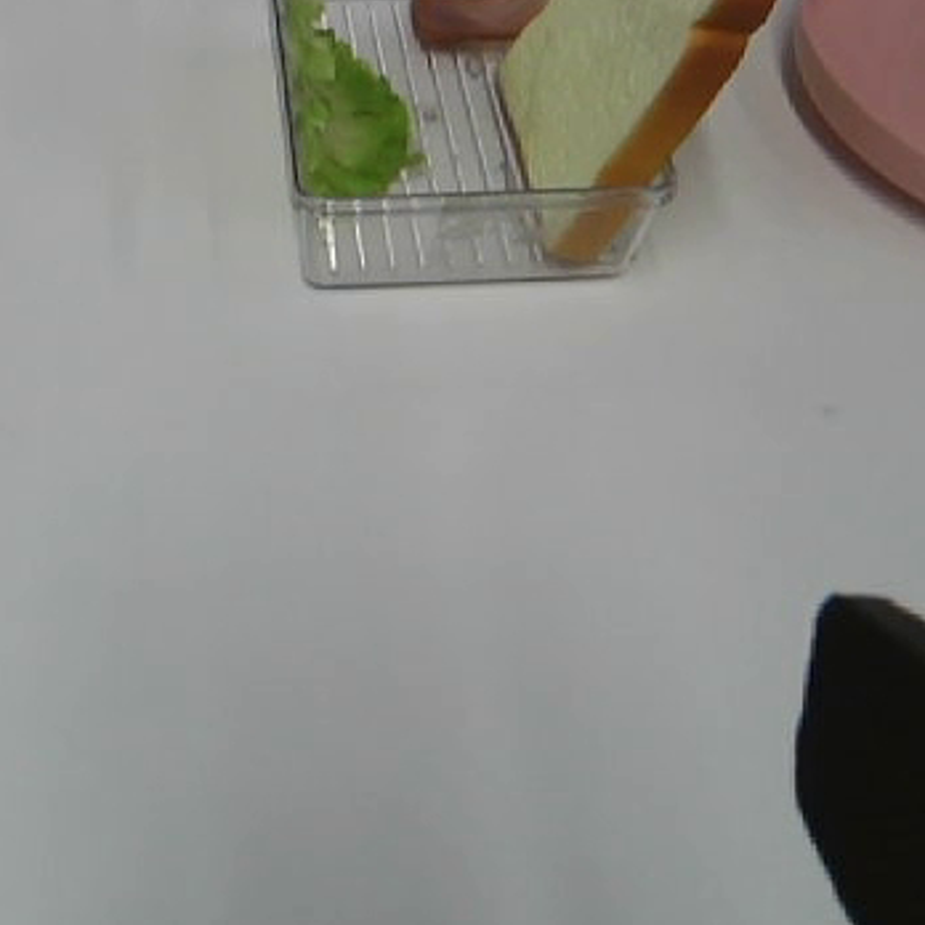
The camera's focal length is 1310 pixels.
The lateral correction needed for the lettuce at (338, 91) is to the right.
From the viewpoint of this photo, the lettuce at (338, 91) is 21.0 inches away.
